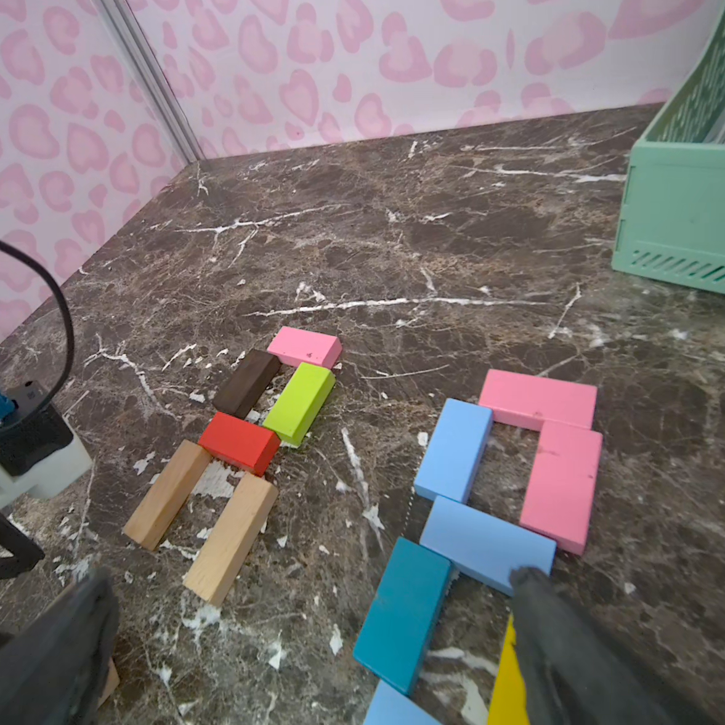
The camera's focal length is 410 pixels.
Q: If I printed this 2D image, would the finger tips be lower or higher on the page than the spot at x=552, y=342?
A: The finger tips are lower in the 2D image.
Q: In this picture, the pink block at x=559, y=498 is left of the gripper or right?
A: In the photo, the pink block at x=559, y=498 is found to the right of the gripper.
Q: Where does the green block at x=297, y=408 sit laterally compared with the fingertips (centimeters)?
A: The horizontal offset in the image from the tool tip to the green block at x=297, y=408 is 1.2 cm left.
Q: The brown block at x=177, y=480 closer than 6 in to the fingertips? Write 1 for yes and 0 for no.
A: 0
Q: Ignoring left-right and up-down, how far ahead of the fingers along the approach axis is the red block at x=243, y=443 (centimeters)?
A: Moving straight along its axis, the tool tip reaches the level of the red block at x=243, y=443 after 18.8 cm.
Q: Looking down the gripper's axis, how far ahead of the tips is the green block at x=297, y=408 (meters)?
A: The remaining forward travel before the fingers are even with the green block at x=297, y=408 is 0.203 m.
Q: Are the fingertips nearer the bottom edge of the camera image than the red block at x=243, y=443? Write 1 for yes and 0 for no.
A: 1.
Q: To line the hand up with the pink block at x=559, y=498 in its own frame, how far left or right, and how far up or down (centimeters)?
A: The in-plane displacement from the gripper axis to the pink block at x=559, y=498 amounts to 12.8 cm right and 6.9 cm down.
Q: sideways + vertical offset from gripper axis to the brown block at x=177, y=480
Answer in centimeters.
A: To center the brown block at x=177, y=480 on the tool axis, the gripper moves 10.2 cm left and 13.0 cm down.
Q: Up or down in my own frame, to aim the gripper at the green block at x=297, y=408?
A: For pointing at the green block at x=297, y=408, the required vertical shift in the tool frame is down.
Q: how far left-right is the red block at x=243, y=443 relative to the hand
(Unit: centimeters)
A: The lateral move that lines the hand up with the red block at x=243, y=443 is 5.2 cm left.
